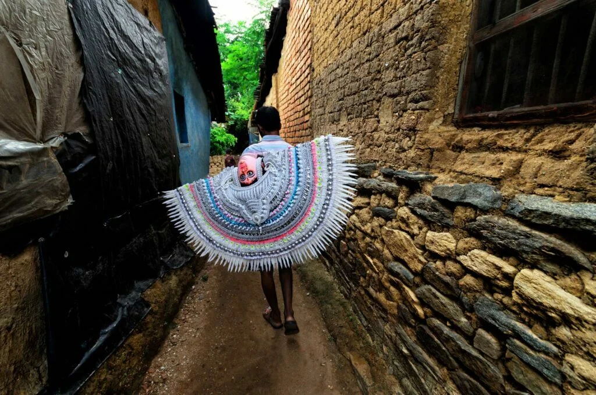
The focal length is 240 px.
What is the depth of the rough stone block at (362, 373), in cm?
180.6
